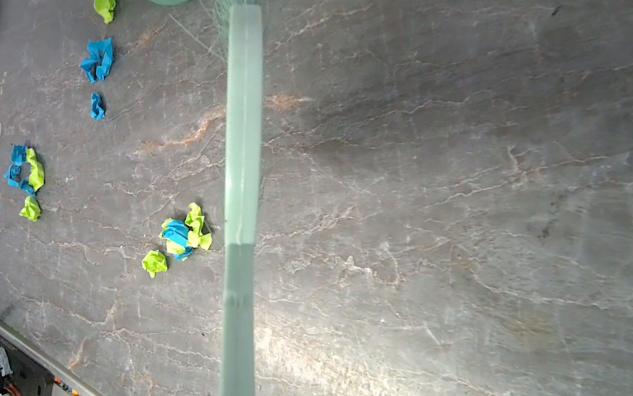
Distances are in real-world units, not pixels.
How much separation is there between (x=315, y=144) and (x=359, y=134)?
0.032 meters

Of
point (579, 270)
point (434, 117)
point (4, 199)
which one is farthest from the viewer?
point (4, 199)

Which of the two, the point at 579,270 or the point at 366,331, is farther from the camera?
the point at 366,331

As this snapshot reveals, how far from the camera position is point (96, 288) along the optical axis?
36.4 cm

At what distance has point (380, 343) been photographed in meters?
0.271

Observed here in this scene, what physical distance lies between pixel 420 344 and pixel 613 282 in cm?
10.1

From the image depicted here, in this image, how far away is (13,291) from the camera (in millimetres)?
415

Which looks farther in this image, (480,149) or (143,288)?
(143,288)

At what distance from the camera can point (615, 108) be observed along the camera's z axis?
0.782 ft

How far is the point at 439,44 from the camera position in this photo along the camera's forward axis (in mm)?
266

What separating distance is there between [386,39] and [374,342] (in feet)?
0.623

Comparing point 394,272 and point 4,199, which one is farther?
point 4,199

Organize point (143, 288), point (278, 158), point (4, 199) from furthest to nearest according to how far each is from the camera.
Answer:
point (4, 199) > point (143, 288) > point (278, 158)

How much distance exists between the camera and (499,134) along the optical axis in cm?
25.4

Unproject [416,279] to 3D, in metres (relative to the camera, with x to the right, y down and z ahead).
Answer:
(0.060, 0.049, 0.265)

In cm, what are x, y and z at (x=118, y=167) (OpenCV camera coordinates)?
(-20.1, -3.0, 35.8)

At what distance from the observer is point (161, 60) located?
0.343 meters

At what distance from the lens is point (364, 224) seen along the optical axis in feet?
0.907

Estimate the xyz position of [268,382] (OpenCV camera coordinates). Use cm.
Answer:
(-3.9, 13.5, 29.6)

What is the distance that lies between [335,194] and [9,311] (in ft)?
1.466

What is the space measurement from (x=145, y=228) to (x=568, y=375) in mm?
319

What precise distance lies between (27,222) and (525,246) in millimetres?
496

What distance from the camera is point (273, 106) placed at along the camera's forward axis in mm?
302
